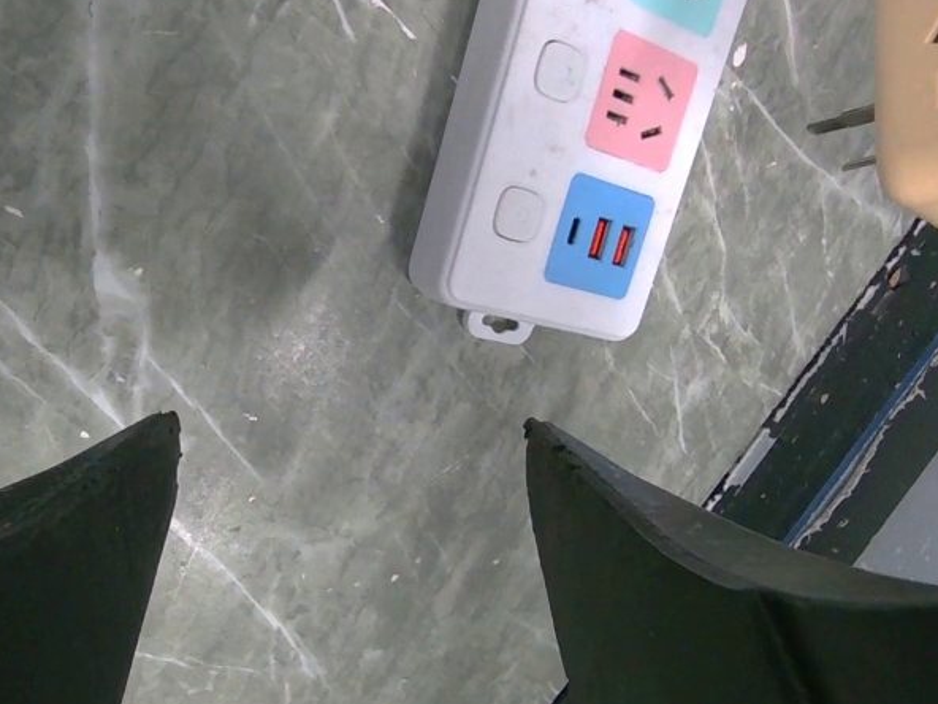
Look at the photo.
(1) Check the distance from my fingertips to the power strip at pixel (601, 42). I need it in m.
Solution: 0.136 meters in a straight line.
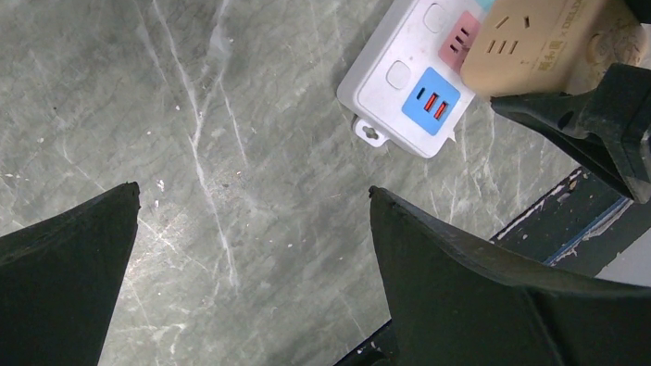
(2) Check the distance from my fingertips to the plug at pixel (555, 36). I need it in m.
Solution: 0.162 meters in a straight line.
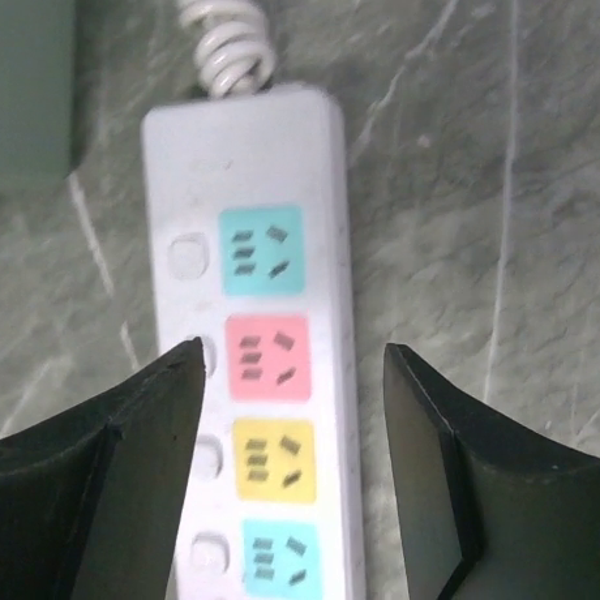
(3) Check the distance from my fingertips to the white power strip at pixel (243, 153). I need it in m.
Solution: 0.100 meters in a straight line.
